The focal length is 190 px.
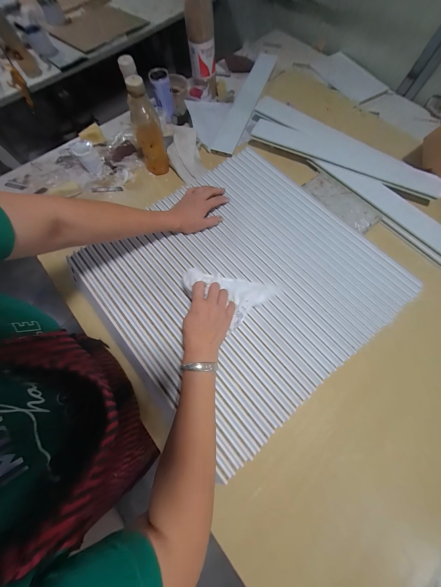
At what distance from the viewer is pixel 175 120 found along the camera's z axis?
67.6cm

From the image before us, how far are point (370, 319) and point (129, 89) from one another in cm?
75.0

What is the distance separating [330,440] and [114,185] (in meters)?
0.891

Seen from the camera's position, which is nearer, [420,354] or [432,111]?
[420,354]

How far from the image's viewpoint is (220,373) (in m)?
0.363

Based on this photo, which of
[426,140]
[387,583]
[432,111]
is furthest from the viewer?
[432,111]

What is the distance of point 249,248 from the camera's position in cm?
44.7

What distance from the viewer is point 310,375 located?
1.183 ft

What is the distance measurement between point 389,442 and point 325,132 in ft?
2.742

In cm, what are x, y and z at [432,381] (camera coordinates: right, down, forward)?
(47.3, 19.6, 41.3)

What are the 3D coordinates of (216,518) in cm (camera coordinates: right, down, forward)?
(-0.7, 41.8, 34.5)

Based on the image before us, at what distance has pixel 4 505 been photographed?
0.125 metres

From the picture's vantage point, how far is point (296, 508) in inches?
14.09

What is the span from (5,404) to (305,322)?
0.435 meters

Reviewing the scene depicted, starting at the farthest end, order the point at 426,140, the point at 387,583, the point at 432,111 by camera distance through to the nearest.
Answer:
the point at 432,111
the point at 426,140
the point at 387,583

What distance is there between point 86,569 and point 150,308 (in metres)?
0.325

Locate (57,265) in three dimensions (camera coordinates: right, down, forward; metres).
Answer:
(-0.474, -0.080, 0.538)

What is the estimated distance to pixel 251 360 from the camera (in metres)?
0.374

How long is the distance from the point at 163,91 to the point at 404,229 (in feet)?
2.846

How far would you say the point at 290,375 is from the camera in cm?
36.2

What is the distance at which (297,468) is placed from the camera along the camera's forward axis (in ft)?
1.223

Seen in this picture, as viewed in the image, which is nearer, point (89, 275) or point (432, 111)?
point (89, 275)

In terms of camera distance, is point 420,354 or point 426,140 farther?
point 426,140
